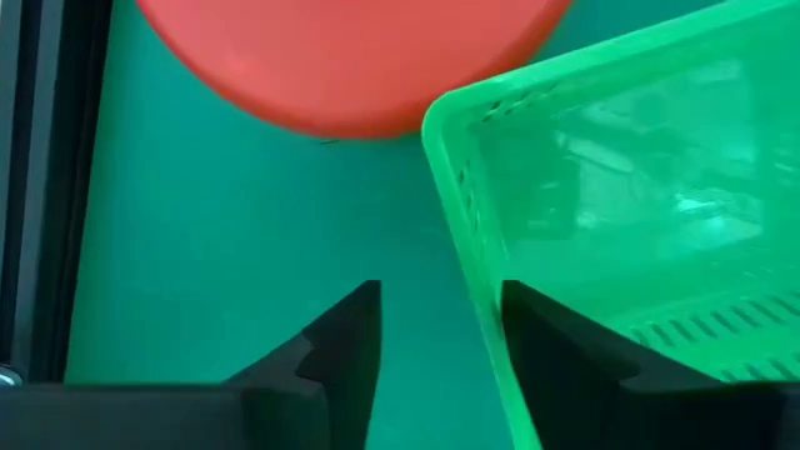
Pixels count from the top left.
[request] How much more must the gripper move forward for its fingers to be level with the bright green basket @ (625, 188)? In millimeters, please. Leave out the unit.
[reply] 44
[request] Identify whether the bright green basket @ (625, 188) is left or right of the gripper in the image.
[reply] right
